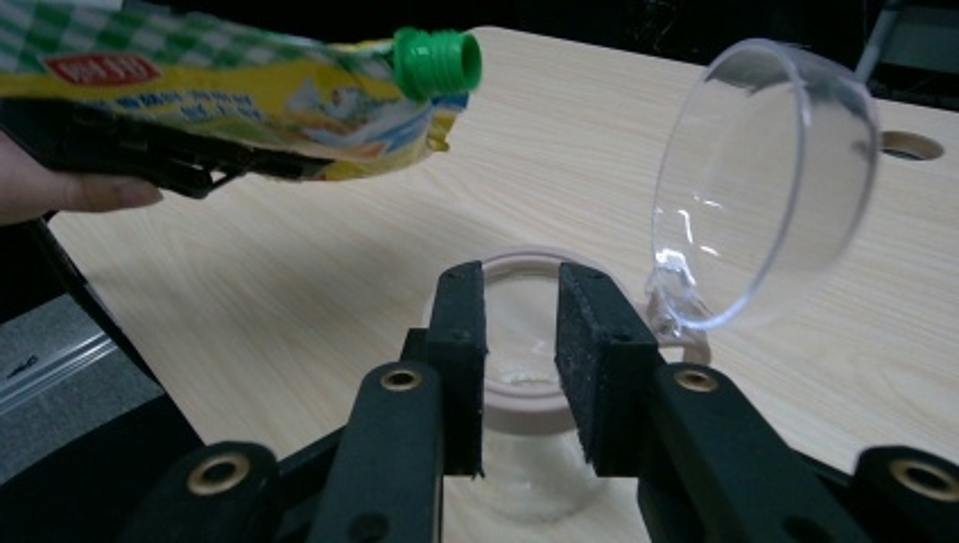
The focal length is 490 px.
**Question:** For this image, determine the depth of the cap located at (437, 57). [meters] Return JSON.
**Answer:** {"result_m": 0.134}

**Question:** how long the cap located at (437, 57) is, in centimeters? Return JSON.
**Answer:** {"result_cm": 2.4}

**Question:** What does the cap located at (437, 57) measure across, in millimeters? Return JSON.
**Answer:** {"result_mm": 16}

